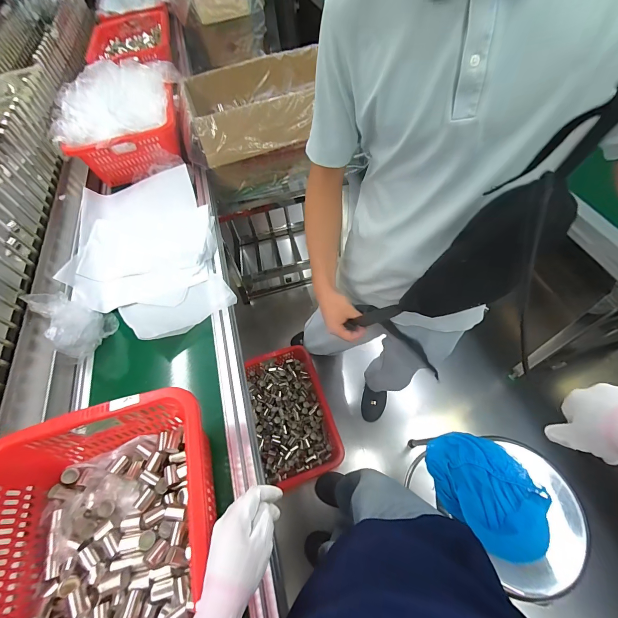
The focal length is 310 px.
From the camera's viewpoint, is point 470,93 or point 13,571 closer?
point 470,93

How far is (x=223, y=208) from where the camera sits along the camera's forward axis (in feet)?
5.475

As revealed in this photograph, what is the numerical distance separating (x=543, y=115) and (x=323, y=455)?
3.965ft

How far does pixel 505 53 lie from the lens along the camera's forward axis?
1.202ft

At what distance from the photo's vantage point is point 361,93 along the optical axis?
465mm

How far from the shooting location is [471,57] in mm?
369

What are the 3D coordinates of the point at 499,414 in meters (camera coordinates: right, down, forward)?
(0.917, 0.511, 1.499)

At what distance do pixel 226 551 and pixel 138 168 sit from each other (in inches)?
46.82

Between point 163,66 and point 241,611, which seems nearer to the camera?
point 241,611

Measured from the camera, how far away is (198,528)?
41.9cm

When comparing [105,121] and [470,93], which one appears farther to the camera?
[105,121]

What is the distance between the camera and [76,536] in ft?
1.795

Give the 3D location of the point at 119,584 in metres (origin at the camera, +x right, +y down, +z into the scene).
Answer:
(-0.293, 0.427, 0.482)

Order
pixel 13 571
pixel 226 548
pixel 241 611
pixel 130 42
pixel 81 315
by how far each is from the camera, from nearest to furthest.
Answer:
pixel 241 611 → pixel 226 548 → pixel 13 571 → pixel 81 315 → pixel 130 42

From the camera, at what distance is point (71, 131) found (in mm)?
940

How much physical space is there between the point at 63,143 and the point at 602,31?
126.5 cm

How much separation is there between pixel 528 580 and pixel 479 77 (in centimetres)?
84.3

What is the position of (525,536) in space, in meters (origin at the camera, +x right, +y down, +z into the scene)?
(0.427, 0.449, 0.614)

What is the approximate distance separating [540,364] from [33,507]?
1634 millimetres

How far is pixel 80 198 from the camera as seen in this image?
104.5 cm

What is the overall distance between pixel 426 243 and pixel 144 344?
2.370 feet

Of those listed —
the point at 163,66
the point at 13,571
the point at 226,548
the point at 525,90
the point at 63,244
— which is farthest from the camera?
the point at 163,66

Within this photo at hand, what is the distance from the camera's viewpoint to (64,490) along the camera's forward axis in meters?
0.574
